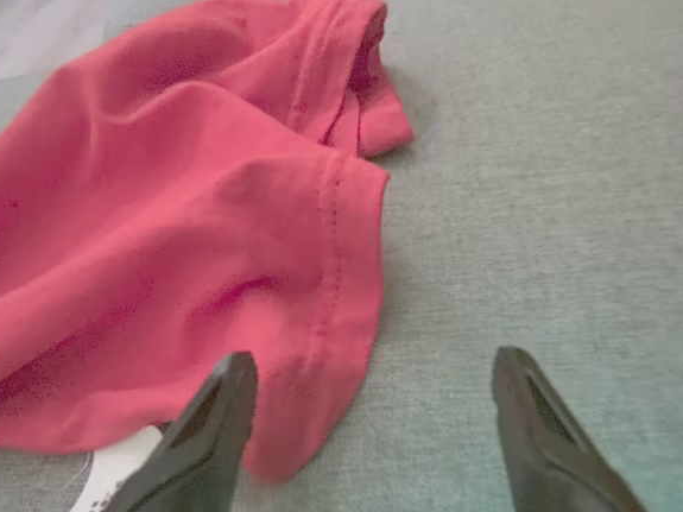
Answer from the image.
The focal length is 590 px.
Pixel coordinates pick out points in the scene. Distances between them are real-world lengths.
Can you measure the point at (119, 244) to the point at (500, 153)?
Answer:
about 4.8 in
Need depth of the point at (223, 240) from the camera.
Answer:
about 5.7 in
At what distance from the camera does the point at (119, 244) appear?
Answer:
about 5.9 in
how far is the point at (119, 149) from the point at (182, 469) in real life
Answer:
about 5.4 in
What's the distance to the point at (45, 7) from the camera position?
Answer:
about 68.5 in
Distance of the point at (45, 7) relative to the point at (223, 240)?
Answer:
about 75.3 in
